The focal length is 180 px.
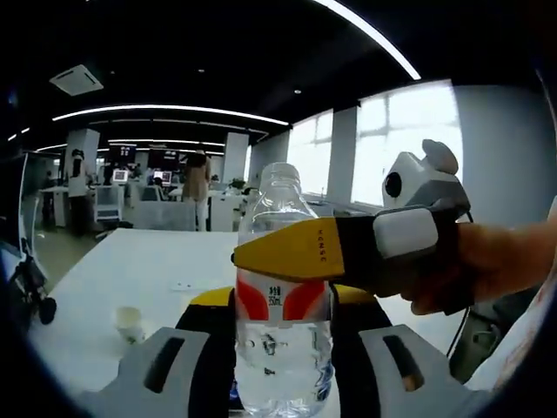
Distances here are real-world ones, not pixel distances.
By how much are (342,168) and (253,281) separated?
10.520 ft

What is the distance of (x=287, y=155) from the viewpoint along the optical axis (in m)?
4.792

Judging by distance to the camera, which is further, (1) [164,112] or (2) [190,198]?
(1) [164,112]

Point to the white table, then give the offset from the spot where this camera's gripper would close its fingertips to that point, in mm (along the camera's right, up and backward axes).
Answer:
[130, 270], offset (-535, -173, -327)

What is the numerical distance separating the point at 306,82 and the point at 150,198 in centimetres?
314.6

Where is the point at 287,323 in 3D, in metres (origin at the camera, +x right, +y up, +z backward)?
(0.002, -0.056, -0.076)

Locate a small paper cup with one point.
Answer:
(130, 323)

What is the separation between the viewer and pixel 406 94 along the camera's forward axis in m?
1.829

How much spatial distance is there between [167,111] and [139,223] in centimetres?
469.1

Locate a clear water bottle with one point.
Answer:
[282,349]

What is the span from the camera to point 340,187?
10.097 ft

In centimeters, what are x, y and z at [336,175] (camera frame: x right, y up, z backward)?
(94.5, 56.1, -316.7)

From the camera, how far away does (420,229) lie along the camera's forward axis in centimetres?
6.6

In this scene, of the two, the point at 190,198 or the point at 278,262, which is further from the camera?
the point at 190,198

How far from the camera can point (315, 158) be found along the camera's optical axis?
12.386 feet

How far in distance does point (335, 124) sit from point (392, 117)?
124.1cm

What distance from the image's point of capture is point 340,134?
3.053 meters

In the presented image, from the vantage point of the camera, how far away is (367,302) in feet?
0.247

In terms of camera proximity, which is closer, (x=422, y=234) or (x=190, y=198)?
(x=422, y=234)

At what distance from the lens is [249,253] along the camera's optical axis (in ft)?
0.240
